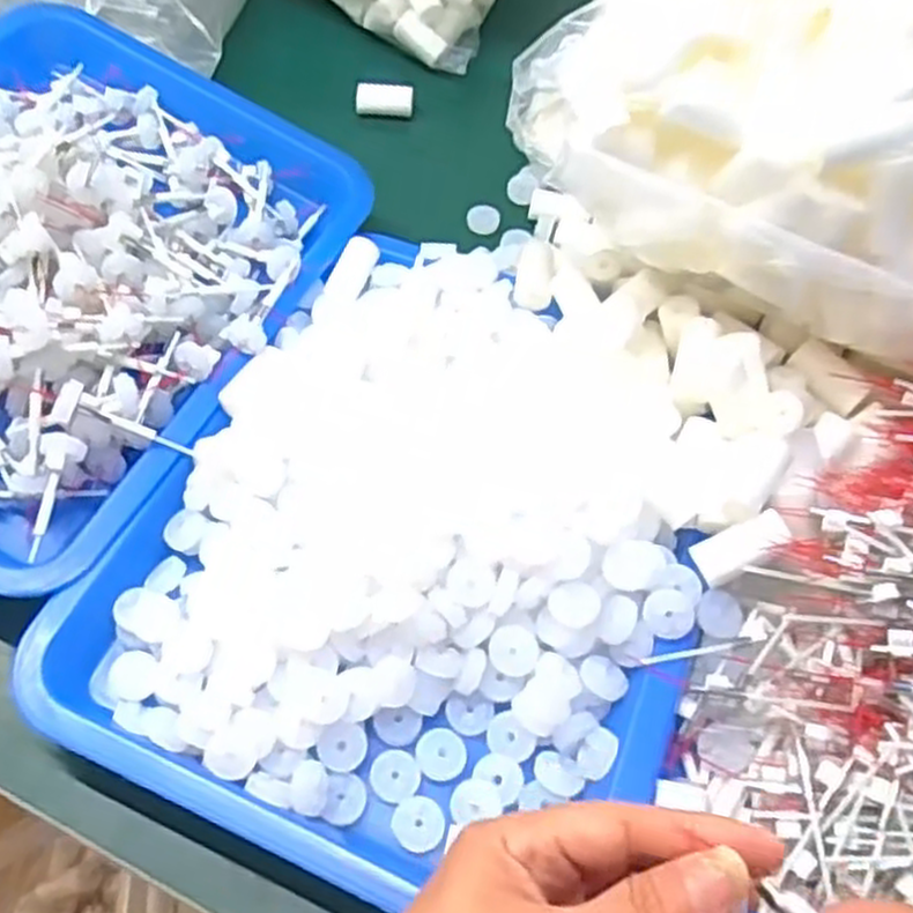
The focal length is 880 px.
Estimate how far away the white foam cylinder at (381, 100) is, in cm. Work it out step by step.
Edges: (355, 98), (413, 102)
Real size ≈ 4.3 cm
Size in the image = √((413 − 355)² + (102 − 98)²) = 58 px
Distance = focal length × real size / size in the image = 880 × 4.3 / 58 = 65.2 cm
